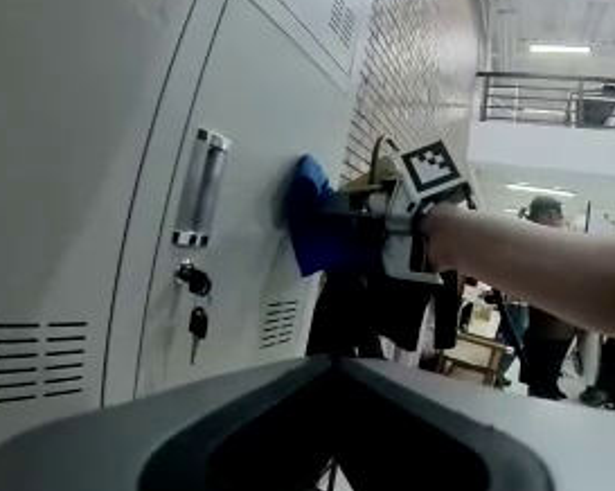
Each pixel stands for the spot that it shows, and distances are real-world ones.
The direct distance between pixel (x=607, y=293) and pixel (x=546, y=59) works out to 621 cm.
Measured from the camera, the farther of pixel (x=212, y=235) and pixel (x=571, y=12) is pixel (x=571, y=12).
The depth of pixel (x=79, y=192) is 21 cm.
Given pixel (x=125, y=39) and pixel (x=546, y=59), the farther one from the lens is pixel (x=546, y=59).
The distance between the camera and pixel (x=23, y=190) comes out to 18 cm.
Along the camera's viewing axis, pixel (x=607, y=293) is 26 cm out.
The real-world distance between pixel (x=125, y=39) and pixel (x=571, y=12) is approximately 609 cm.
